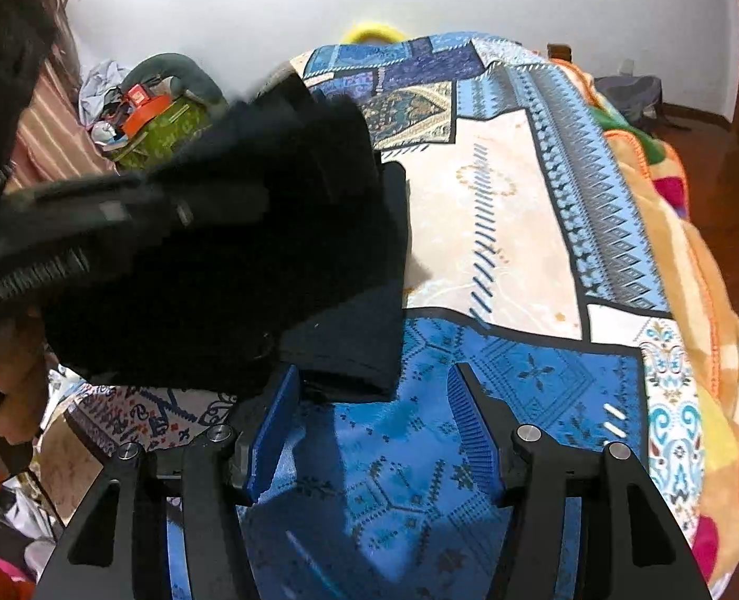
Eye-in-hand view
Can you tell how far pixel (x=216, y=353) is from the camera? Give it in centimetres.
13.0 cm
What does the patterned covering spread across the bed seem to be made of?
Fabric
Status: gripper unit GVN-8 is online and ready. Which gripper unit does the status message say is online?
The gripper unit that is online is GVN-8.
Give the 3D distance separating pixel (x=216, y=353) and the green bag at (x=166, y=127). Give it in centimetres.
166.2 cm
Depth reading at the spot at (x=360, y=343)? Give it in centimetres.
13.9 cm
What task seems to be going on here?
Folding a dark cloth item
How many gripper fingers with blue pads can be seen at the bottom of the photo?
There are two gripper fingers with blue pads.
